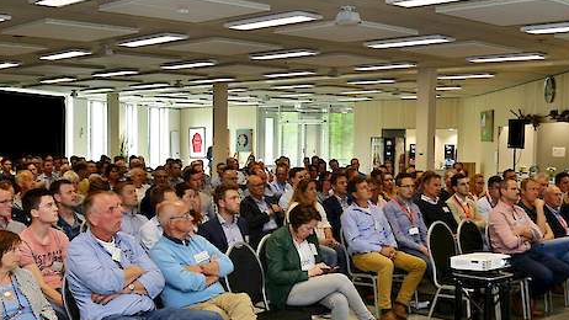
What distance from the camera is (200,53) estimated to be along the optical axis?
12299 millimetres

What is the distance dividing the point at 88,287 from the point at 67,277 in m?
0.15

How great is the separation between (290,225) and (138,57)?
800 cm

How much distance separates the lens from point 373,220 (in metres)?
7.17

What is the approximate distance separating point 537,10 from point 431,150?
21.9 feet

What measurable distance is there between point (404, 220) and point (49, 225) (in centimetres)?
378

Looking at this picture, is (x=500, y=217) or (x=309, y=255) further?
(x=500, y=217)

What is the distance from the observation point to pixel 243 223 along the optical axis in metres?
7.26

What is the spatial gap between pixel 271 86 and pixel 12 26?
10192 mm

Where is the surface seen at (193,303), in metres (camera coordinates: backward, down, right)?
(-4.79, 0.87, -0.55)

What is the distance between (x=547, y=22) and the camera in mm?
8776

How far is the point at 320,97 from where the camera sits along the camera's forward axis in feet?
78.5

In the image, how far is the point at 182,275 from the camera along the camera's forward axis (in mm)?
4710

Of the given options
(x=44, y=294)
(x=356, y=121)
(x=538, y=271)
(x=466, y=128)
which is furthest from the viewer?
(x=356, y=121)

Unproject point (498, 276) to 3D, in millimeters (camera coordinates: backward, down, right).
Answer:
(-5738, 845, 1547)

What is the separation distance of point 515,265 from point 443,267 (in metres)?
0.63

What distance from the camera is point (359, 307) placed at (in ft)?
17.7

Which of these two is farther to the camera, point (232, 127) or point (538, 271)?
point (232, 127)

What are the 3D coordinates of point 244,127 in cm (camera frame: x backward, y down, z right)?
(-2980, -119, -149)

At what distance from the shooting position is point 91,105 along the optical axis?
26.2 meters

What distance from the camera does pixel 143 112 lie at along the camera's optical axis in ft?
95.7

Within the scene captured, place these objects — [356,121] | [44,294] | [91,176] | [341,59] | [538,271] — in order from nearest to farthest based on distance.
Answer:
[44,294], [538,271], [91,176], [341,59], [356,121]

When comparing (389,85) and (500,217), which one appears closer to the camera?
(500,217)
